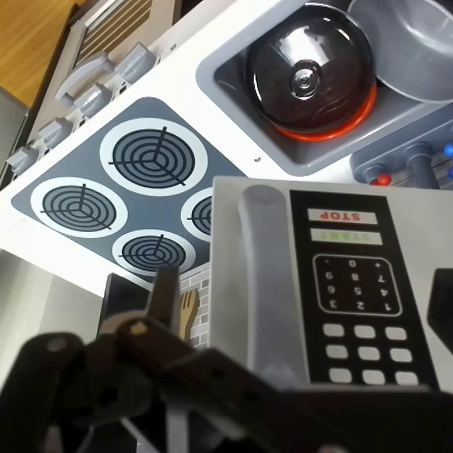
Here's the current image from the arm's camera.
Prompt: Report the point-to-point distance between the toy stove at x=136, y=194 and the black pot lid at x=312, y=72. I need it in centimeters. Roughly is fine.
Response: ~25 centimeters

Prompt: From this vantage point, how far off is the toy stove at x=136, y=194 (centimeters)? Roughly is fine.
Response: ~56 centimeters

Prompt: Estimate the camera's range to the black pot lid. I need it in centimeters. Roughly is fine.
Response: ~45 centimeters

